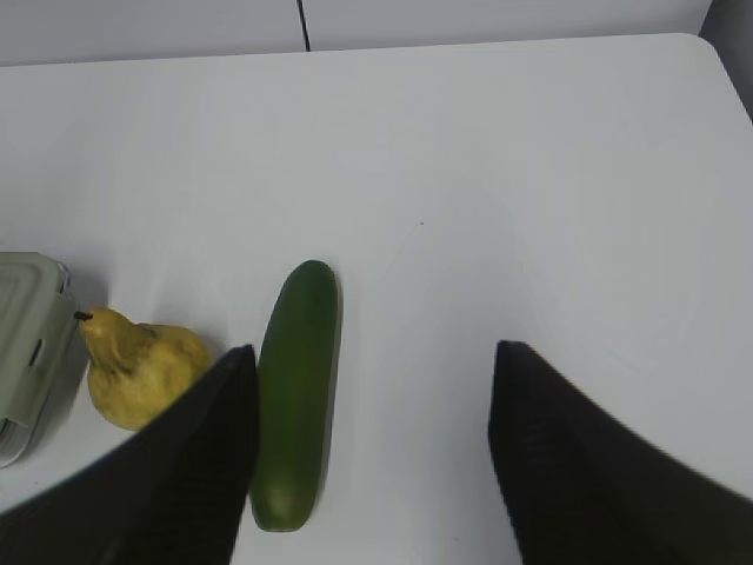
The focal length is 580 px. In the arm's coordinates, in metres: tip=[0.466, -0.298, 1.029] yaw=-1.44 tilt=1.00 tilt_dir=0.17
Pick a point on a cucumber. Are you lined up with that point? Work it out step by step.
Cucumber: pixel (295, 394)
Going straight down, the gripper lands at: (390, 541)
Gap right in the image ≈ -0.053 m
Gap up in the image ≈ 0.075 m
Image right, in the arm's axes = (cos(yaw), sin(yaw)) = (cos(-1.44), sin(-1.44)) = (0.130, -0.991)
Image up, in the arm's axes = (-sin(yaw), cos(yaw)) = (0.991, 0.130)
Move = gap right * image right + gap up * image up = -0.053 * (0.130, -0.991) + 0.075 * (0.991, 0.130) = (0.067, 0.062) m
Target = tip + move = (0.466, -0.298) + (0.067, 0.062) = (0.533, -0.236) m
Length of the move = sqrt(0.067^2 + 0.062^2) = 0.091 m
Lined up (within 0.02 m)? 0.091 >= 0.02, so no
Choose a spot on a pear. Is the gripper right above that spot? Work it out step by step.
Pear: pixel (135, 371)
Going straight down, the gripper lands at: (390, 541)
Gap right in the image ≈ -0.143 m
Gap up in the image ≈ 0.085 m
Image right, in the arm's axes = (cos(yaw), sin(yaw)) = (cos(-1.44), sin(-1.44)) = (0.130, -0.991)
Image up, in the arm's axes = (-sin(yaw), cos(yaw)) = (0.991, 0.130)
Move = gap right * image right + gap up * image up = -0.143 * (0.130, -0.991) + 0.085 * (0.991, 0.130) = (0.066, 0.153) m
Target = tip + move = (0.466, -0.298) + (0.066, 0.153) = (0.532, -0.145) m
Length of the move = sqrt(0.066^2 + 0.153^2) = 0.167 m
Lined up (within 0.02 m)? 0.167 >= 0.02, so no
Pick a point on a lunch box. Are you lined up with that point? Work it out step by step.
Lunch box: pixel (24, 354)
Going straight down, the gripper lands at: (390, 541)
Gap right in the image ≈ -0.216 m
Gap up in the image ≈ 0.101 m
Image right, in the arm's axes = (cos(yaw), sin(yaw)) = (cos(-1.44), sin(-1.44)) = (0.130, -0.991)
Image up, in the arm's axes = (-sin(yaw), cos(yaw)) = (0.991, 0.130)
Move = gap right * image right + gap up * image up = -0.216 * (0.130, -0.991) + 0.101 * (0.991, 0.130) = (0.072, 0.227) m
Target = tip + move = (0.466, -0.298) + (0.072, 0.227) = (0.538, -0.071) m
Length of the move = sqrt(0.072^2 + 0.227^2) = 0.238 m
Lined up (within 0.02 m)? 0.238 >= 0.02, so no
